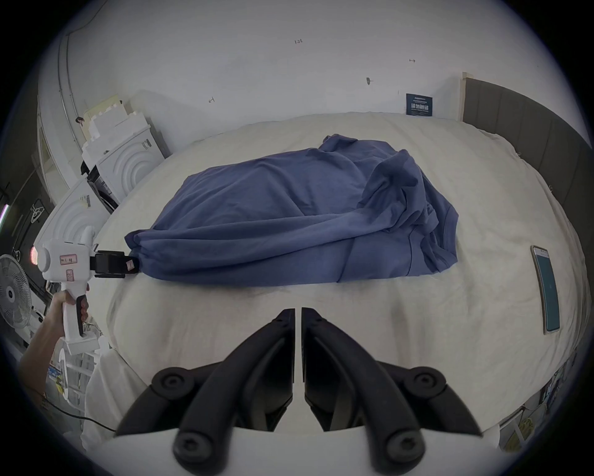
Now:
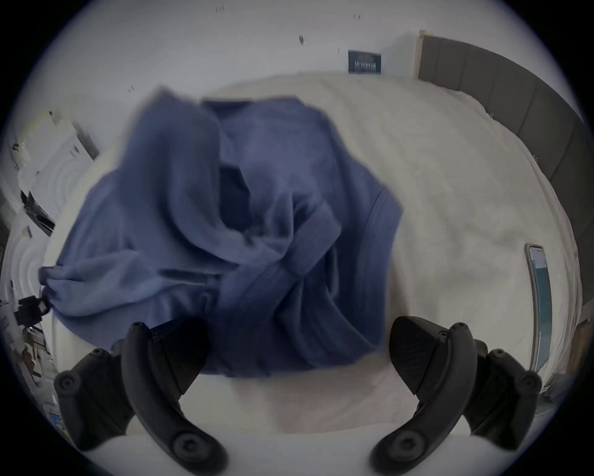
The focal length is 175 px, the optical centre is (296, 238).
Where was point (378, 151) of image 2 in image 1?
[443, 188]
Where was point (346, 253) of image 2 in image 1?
[438, 231]
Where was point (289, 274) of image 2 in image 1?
[420, 233]
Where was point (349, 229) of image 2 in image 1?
[437, 222]
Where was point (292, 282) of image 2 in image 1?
[422, 237]
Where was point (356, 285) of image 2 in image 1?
[444, 243]
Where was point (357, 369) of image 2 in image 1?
[448, 279]
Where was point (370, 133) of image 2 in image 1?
[438, 176]
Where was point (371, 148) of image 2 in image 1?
[440, 186]
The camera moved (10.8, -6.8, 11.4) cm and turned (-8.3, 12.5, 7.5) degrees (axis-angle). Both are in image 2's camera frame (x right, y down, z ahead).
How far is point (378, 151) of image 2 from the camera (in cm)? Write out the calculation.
In image 1: (443, 188)
Lens distortion: too large to triangulate
Depth ≈ 15.1 cm
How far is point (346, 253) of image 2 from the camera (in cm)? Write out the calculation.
In image 1: (438, 231)
Lens distortion: too large to triangulate
Depth ≈ 9.8 cm
